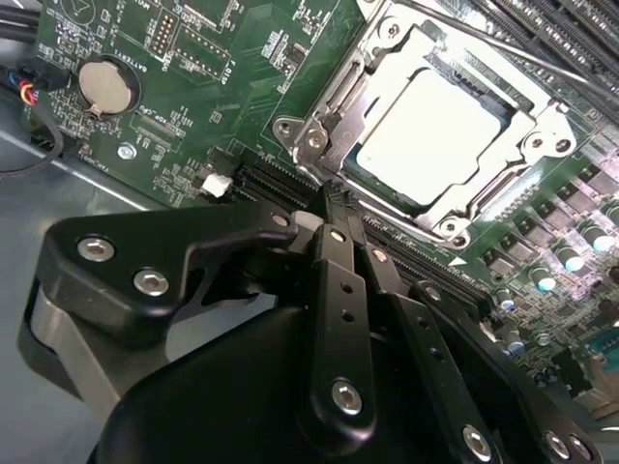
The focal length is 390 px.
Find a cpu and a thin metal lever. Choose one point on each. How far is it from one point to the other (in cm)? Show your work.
Cpu: pixel (437, 132), depth ≈ 14.2 cm
Thin metal lever: pixel (486, 37), depth ≈ 12.9 cm
Gap in the image plane ≈ 3.2 cm
Depth gap = 14.2 − 12.9 = 1.3 cm
Distance = √(gap in the image plane² + depth gap²) = √(3.2² + 1.3²) = 3.5 cm
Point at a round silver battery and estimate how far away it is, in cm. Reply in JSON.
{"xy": [109, 86], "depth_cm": 14.4}
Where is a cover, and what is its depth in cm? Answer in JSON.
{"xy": [526, 125], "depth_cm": 13.9}
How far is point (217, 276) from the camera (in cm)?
10.5
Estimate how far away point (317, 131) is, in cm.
14.6
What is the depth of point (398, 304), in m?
0.097
